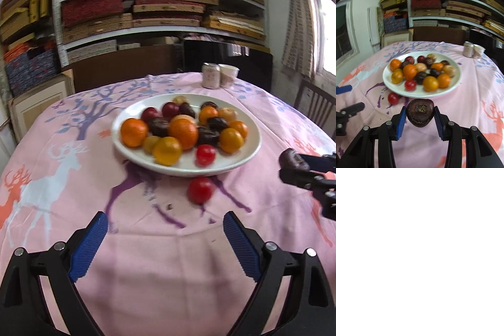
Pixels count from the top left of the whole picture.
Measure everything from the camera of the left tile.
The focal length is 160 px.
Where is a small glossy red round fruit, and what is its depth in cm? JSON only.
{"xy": [201, 190], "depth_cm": 17.3}
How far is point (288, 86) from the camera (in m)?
1.076
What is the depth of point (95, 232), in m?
0.092
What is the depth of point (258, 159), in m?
0.237
